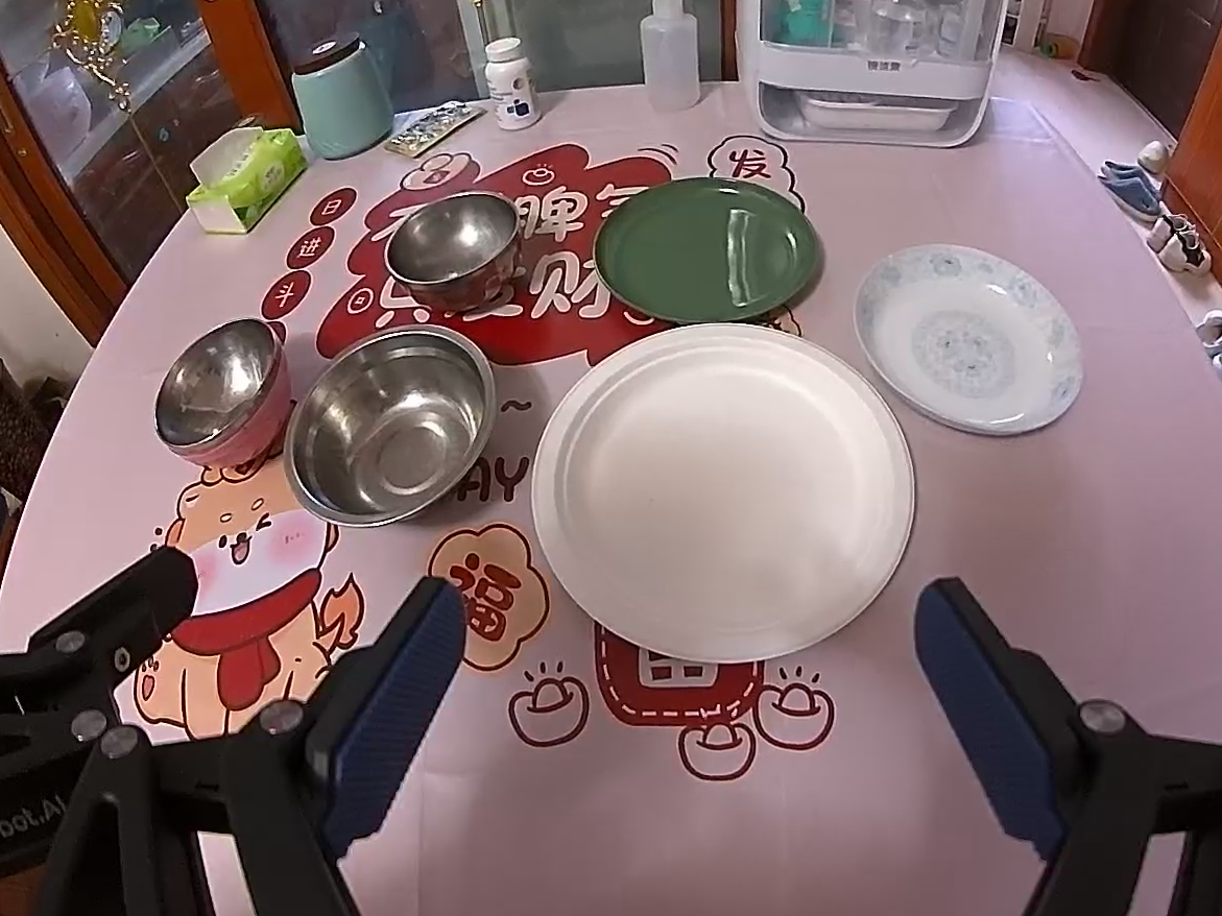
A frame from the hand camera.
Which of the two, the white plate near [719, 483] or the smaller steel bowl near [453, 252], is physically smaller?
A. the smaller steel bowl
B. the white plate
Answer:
A
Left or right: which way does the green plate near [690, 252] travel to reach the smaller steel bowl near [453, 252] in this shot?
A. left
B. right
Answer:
A
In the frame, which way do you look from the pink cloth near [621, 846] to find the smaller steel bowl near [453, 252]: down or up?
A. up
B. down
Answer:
A
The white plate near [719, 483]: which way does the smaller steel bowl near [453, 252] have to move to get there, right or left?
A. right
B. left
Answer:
A
